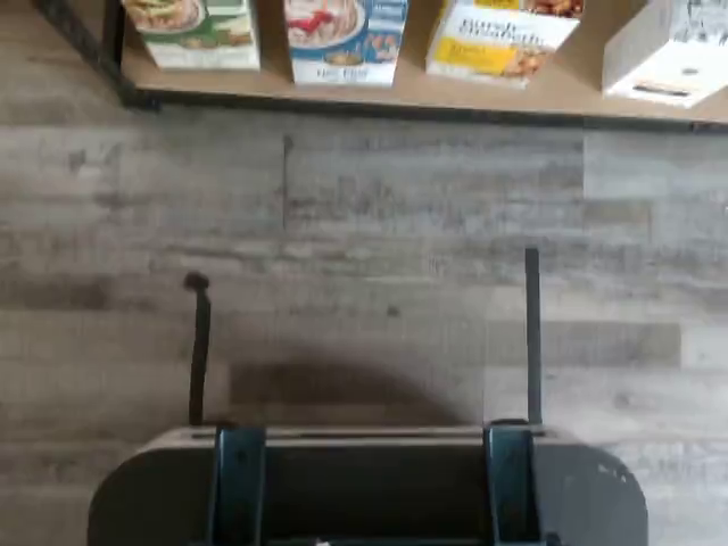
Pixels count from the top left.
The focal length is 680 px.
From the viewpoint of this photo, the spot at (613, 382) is 96 cm away.
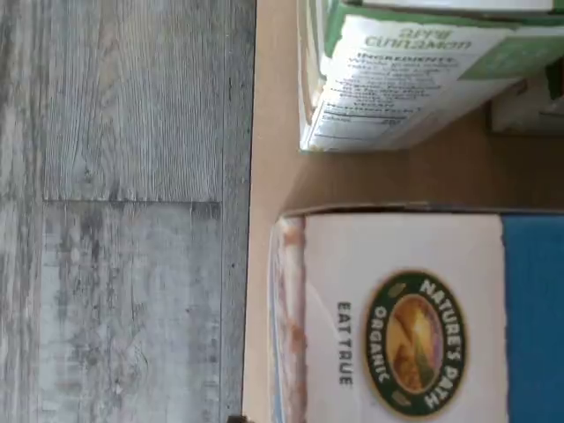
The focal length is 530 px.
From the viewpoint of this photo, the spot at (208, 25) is 40 cm away.
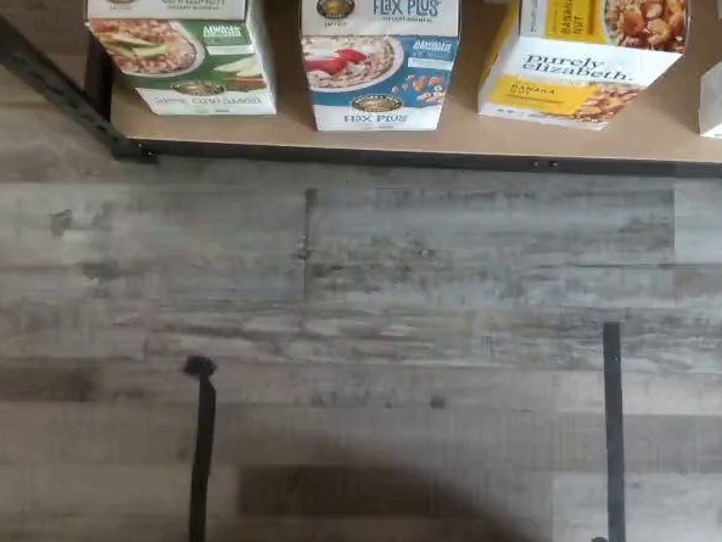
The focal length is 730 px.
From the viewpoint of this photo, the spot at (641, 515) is 81 cm away.
